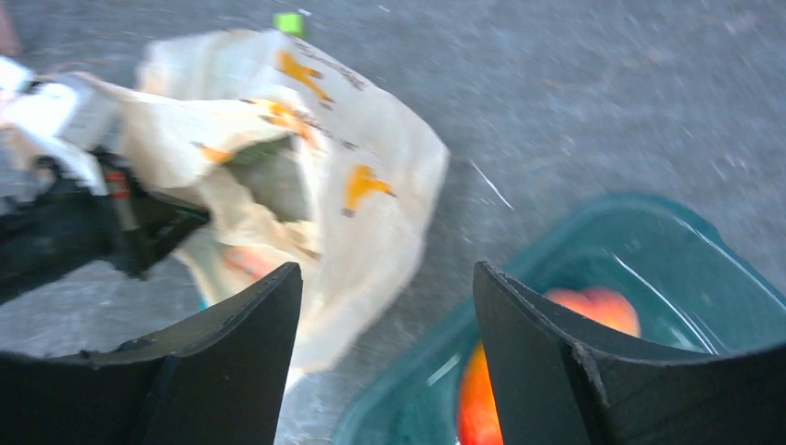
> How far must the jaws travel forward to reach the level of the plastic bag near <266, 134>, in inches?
5.9in
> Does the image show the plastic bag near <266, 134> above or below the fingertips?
above
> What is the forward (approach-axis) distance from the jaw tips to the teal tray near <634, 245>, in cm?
15.2cm
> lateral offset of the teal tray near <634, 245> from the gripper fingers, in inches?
right: 9.5in
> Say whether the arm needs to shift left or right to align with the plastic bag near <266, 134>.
left
